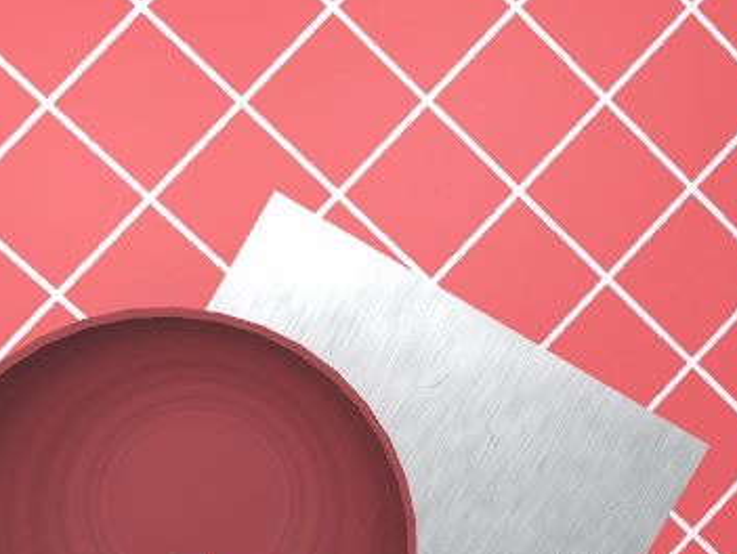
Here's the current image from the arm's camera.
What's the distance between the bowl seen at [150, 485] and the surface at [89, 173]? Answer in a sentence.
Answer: The direct distance between the bowl seen at [150, 485] and the surface at [89, 173] works out to 12.4 centimeters.
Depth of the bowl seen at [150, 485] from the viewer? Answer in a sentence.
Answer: The distance from the camera to the bowl seen at [150, 485] is 23.7 centimeters.
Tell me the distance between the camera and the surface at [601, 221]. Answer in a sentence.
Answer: The surface at [601, 221] is at a depth of 25.1 centimeters.
